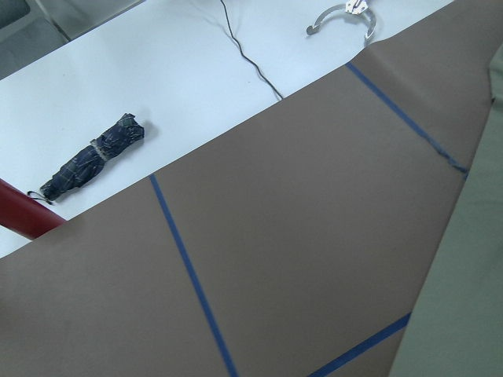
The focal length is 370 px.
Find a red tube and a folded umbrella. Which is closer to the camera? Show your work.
Red tube: at (23, 216), depth ~ 63.3 cm
Folded umbrella: at (92, 156), depth ~ 81.4 cm
Depths: 63.3 < 81.4
Answer: red tube
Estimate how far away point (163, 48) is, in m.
0.973
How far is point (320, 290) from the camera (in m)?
0.484
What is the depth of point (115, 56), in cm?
100.2
